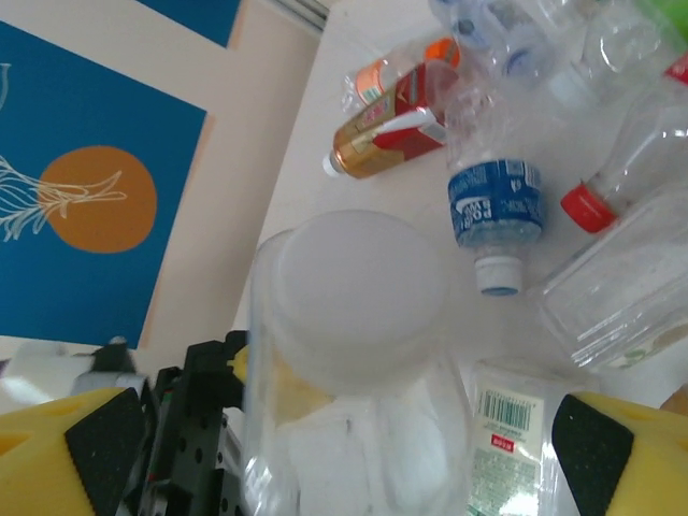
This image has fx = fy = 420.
How far from the camera would you say the bottle at x=648, y=155 is in centimetres?

23.1 cm

which direction should the robot hand go, and how much, to face the bottle at x=648, y=155 straight on
Give it in centimetres.

16.7 cm right, then 1.9 cm up

